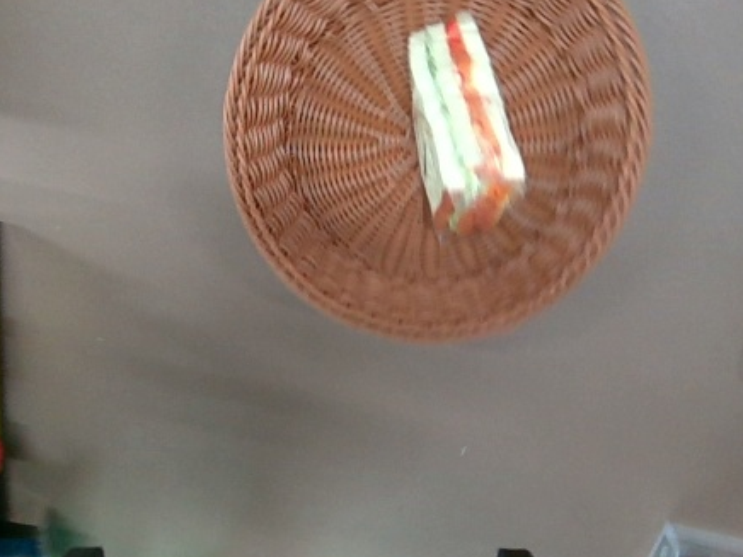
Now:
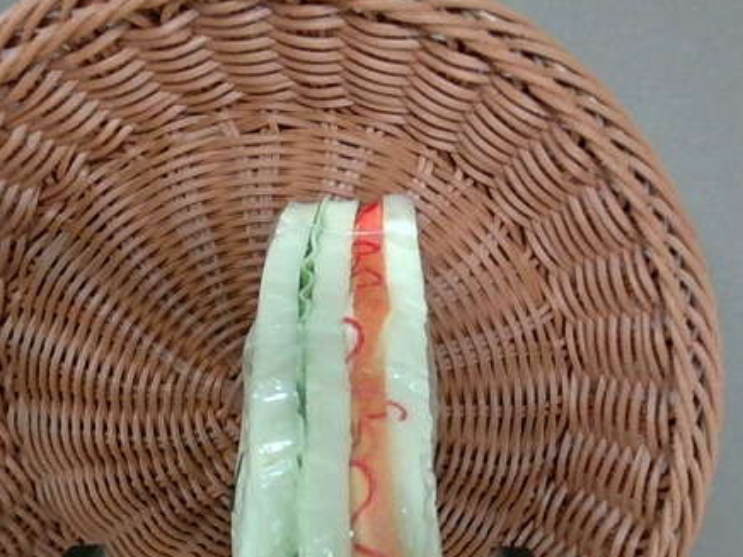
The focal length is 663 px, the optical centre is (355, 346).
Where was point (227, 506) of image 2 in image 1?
[415, 204]
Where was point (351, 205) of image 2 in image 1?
[441, 24]
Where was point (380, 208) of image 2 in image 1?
[456, 21]
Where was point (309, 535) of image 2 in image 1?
[462, 146]
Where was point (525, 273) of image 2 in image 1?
[537, 32]
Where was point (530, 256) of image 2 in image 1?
[538, 22]
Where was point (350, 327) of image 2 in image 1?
[457, 74]
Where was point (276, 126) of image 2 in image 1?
out of view
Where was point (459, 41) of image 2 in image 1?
out of view
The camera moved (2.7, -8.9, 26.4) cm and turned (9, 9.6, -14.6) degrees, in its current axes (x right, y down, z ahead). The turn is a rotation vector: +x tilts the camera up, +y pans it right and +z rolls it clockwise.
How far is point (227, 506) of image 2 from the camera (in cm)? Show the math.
Same point in image 1: (415, 204)
Lens distortion: small
With the camera's turn undone = (415, 204) rotated by (-9, -9.6, 14.6) degrees = (325, 315)
Disparity in y = 315 - 506 = -191 px
Pixels from centre = 315 - 346 = -31 px
Depth = (focal length * move down - pixels from centre * move ahead) / disparity = (663 * (-8.9) - (-31) * 26.4) / (-191) = (-5900.7 - (-818.4)) / (-191) = -5082.3 / (-191) = 26.6 cm
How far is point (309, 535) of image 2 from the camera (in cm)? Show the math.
Same point in image 1: (462, 146)
Lens distortion: small
With the camera's turn undone = (462, 146) rotated by (-9, -9.6, 14.6) degrees = (381, 275)
Disparity in y = 275 - 535 = -260 px
Pixels from centre = 275 - 346 = -71 px
Depth = (focal length * move down - pixels from centre * move ahead) / disparity = (663 * (-8.9) - (-71) * 26.4) / (-260) = (-5900.7 - (-1874.4)) / (-260) = -4026.3 / (-260) = 15.5 cm
